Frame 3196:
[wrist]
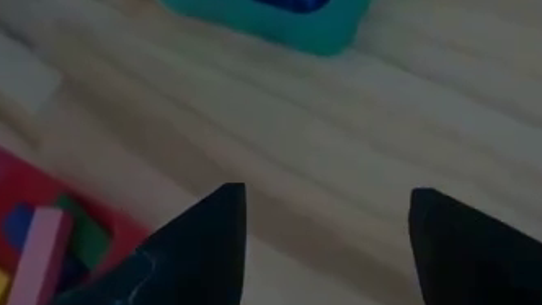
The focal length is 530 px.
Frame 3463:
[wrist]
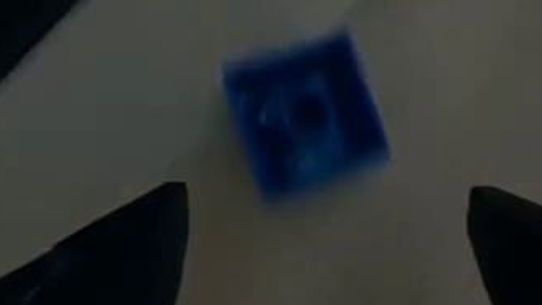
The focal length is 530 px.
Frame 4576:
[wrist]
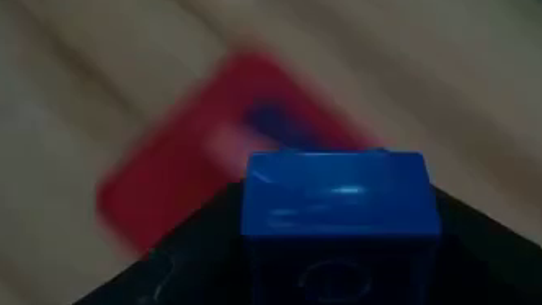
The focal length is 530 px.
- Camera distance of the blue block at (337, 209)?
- 8.4cm.
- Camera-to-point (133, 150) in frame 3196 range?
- 39.9cm.
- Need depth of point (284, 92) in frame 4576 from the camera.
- 30.8cm.
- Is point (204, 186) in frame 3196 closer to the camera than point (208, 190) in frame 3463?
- No.
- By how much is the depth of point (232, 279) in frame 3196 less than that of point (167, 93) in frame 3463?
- 5.0cm.
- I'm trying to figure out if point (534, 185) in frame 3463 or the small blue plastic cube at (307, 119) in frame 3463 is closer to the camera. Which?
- The small blue plastic cube at (307, 119) in frame 3463.
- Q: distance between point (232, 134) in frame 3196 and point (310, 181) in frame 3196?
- 6.9cm.
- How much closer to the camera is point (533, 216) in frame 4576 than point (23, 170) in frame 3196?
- 9.6cm.
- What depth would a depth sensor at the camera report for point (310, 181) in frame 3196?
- 34.4cm.
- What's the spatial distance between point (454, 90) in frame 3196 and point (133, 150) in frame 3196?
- 23.2cm.
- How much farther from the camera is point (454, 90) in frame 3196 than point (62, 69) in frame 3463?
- 18.9cm.
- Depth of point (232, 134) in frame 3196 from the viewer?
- 37.5cm.
